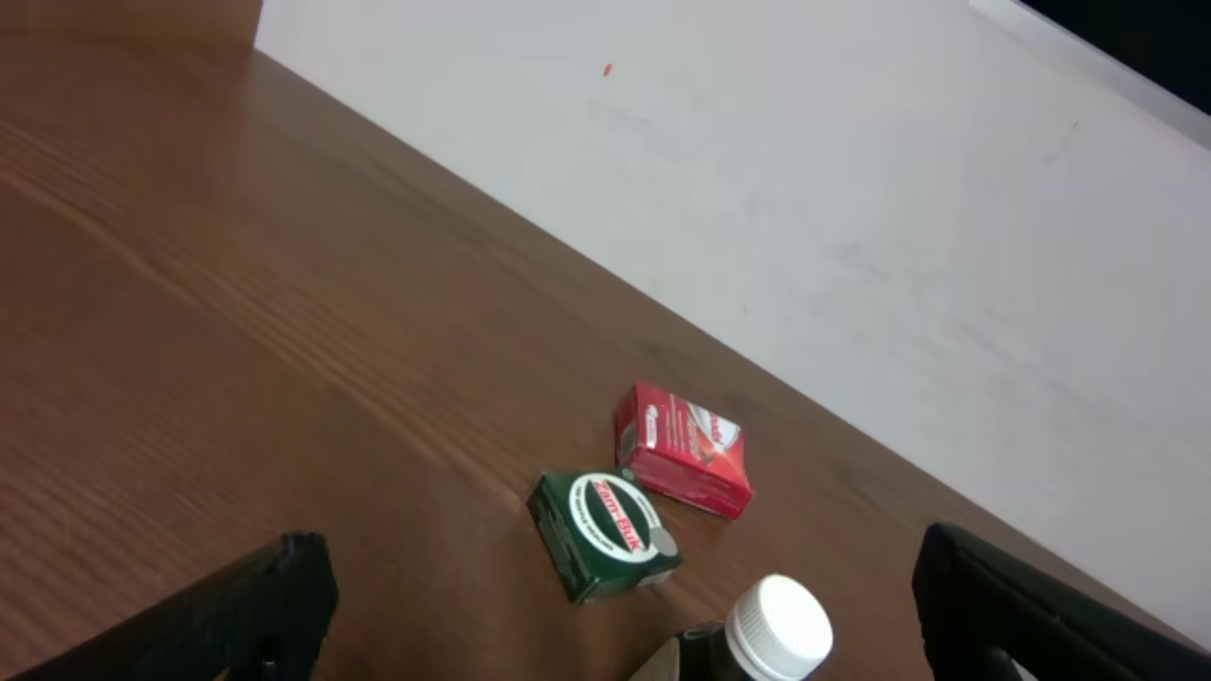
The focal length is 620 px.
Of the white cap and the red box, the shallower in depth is the white cap.
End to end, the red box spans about ten centimetres.
